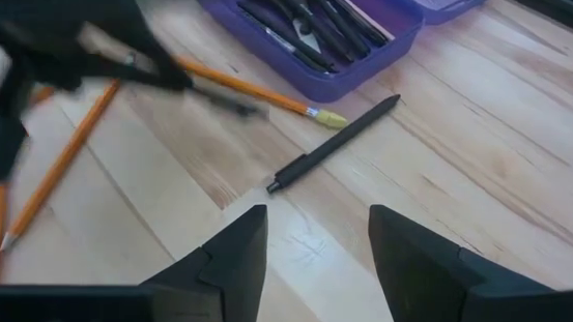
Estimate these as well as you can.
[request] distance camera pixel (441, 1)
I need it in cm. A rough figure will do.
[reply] It's roughly 37 cm from the lens.
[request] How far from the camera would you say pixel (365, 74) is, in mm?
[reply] Its depth is about 287 mm.
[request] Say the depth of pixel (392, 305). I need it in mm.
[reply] I'd say 89 mm.
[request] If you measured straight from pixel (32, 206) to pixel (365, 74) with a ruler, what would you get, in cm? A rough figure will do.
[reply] Around 27 cm.
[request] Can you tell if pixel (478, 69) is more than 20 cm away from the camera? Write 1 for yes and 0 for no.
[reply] 1
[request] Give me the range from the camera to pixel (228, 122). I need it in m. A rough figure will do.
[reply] It's about 0.28 m away.
